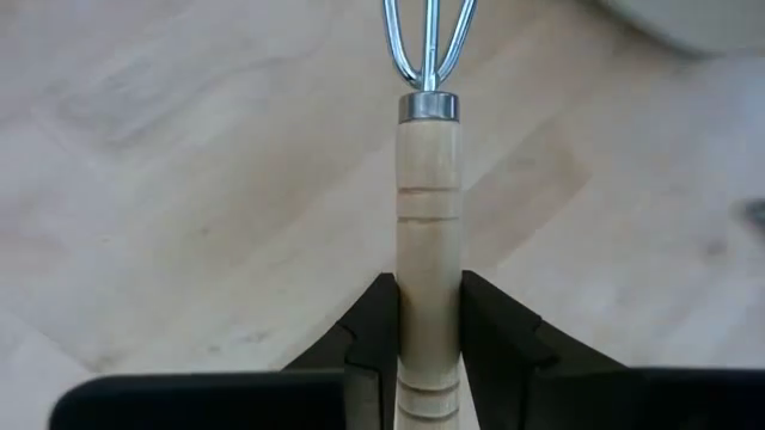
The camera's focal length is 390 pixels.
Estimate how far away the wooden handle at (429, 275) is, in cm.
9.1
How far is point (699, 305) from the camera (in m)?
0.28
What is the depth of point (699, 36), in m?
0.24
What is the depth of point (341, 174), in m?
0.18
